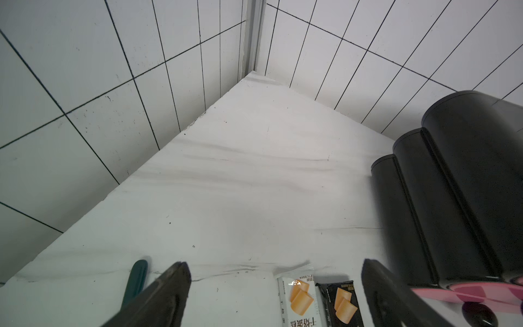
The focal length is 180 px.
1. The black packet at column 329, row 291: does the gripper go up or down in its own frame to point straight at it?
Down
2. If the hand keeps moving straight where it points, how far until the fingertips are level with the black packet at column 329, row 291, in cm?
Approximately 7.9 cm
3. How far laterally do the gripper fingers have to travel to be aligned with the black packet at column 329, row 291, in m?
Right: 0.080 m
